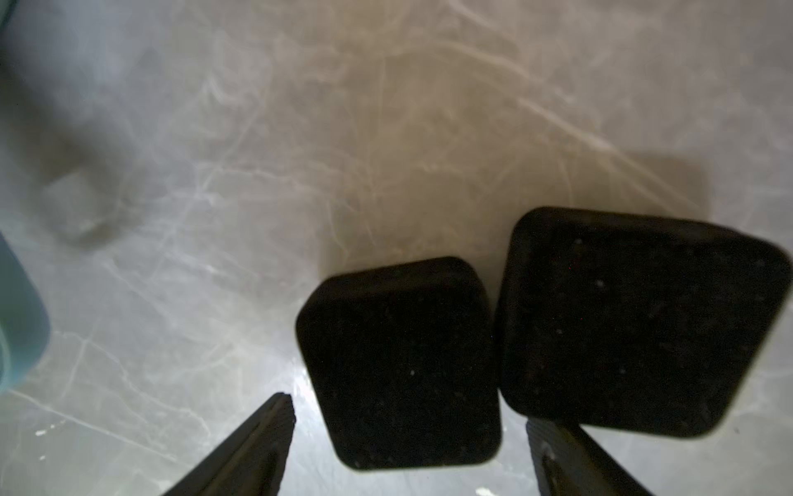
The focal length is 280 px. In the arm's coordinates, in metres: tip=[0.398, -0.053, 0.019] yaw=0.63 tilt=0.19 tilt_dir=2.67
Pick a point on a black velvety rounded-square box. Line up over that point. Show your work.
Black velvety rounded-square box: pixel (395, 333)
Going straight down, the gripper lands at: (405, 408)
Gap right in the picture ~ -0.002 m
Gap up in the picture ~ 0.034 m
Picture right, in the arm's axes = (cos(yaw), sin(yaw)) = (cos(0.63), sin(0.63)) = (0.808, 0.589)
Picture up, in the arm's axes = (-sin(yaw), cos(yaw)) = (-0.589, 0.808)
Move = gap right * picture right + gap up * picture up = -0.002 * (0.808, 0.589) + 0.034 * (-0.589, 0.808) = (-0.022, 0.026) m
Target = tip + move = (0.398, -0.053) + (-0.022, 0.026) = (0.376, -0.027) m
Distance to move = sqrt((-0.022)**2 + 0.026**2) = 0.034 m
Lined up to begin with (within 0.02 m)? 0.034 >= 0.02, so no
